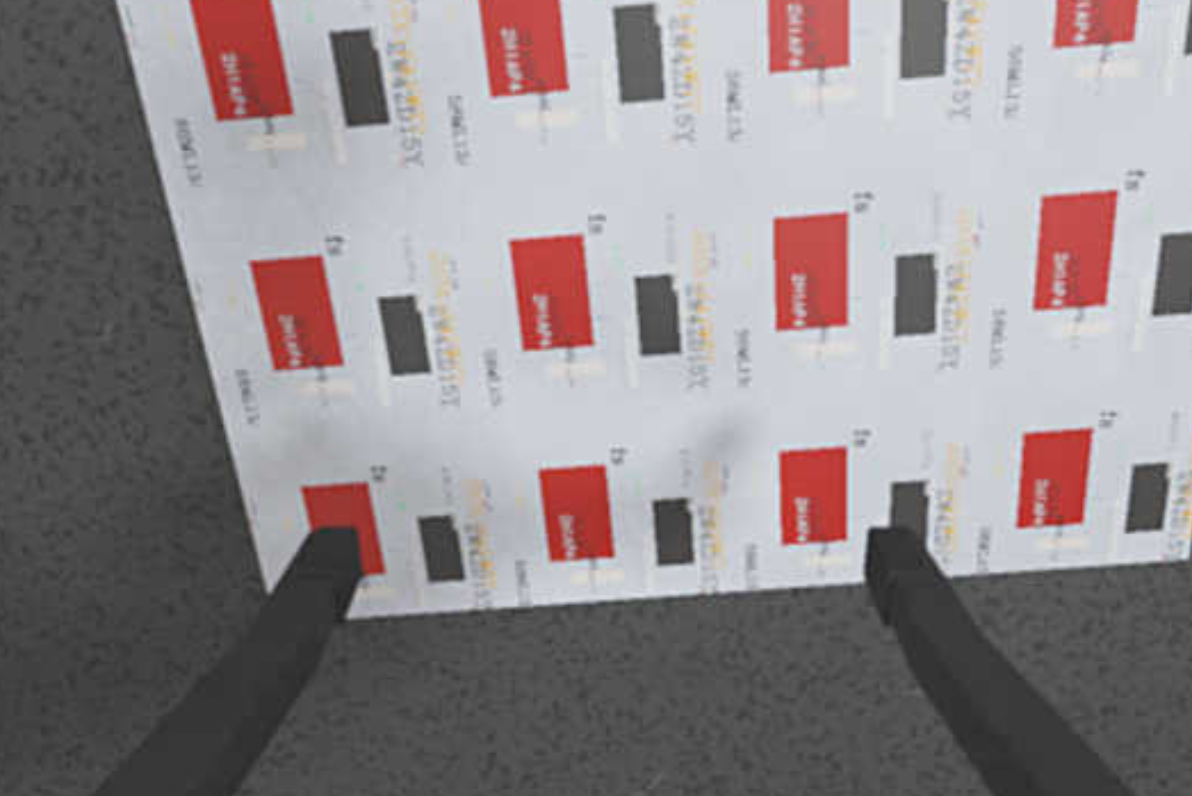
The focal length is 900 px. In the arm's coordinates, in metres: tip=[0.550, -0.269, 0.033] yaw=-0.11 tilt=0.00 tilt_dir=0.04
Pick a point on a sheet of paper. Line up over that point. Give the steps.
Sheet of paper: pixel (721, 222)
Where the gripper would land: (610, 380)
Gap right in the picture ≈ 0.031 m
Gap up in the picture ≈ 0.049 m
Picture right, in the arm's axes = (cos(yaw), sin(yaw)) = (cos(-0.11), sin(-0.11)) = (0.994, -0.110)
Picture up, in the arm's axes = (-sin(yaw), cos(yaw)) = (0.110, 0.994)
Move = gap right × picture right + gap up × picture up = 0.031 × (0.994, -0.110) + 0.049 × (0.110, 0.994) = (0.036, 0.045) m
New position = tip + move = (0.550, -0.269) + (0.036, 0.045) = (0.586, -0.224) m
Distance to move = √(0.036² + 0.045²) = 0.058 m
Lined up before moving (within 0.02 m)? 0.058 ≥ 0.02, so no
